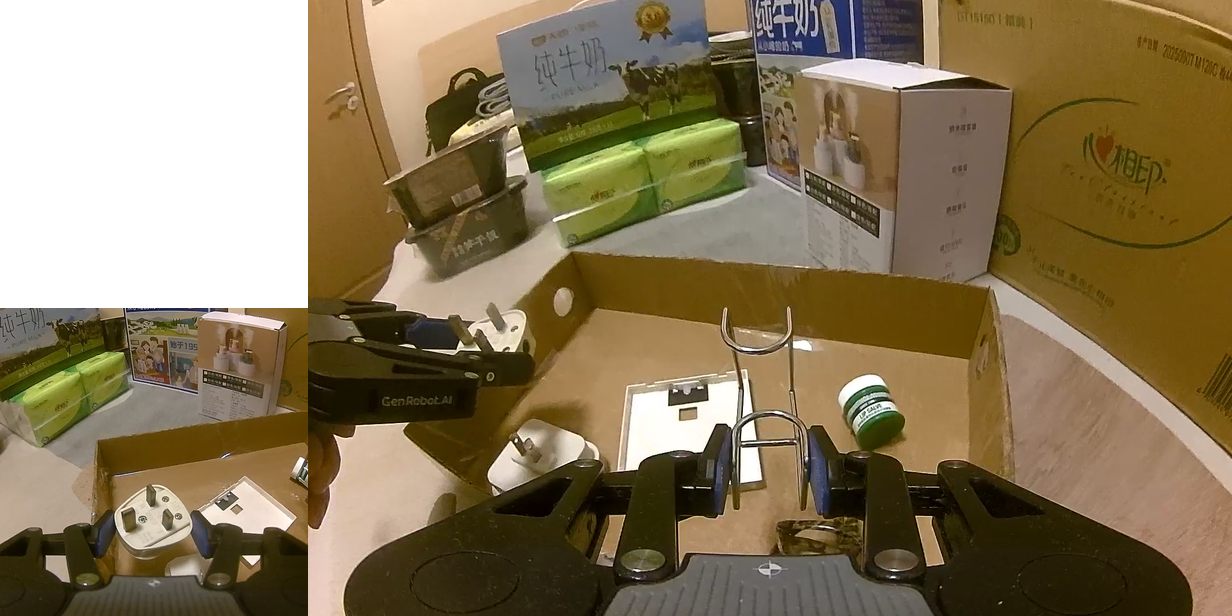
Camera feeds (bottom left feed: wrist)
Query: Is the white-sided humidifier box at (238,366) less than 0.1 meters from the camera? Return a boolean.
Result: false
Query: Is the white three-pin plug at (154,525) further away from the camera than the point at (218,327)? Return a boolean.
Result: false
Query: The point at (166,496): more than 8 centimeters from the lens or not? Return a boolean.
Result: true
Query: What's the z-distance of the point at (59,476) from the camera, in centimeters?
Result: 31.6 centimeters.
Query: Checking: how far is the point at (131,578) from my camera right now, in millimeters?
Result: It's 61 millimeters away.
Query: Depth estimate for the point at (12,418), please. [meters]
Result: Maybe 0.378 meters.
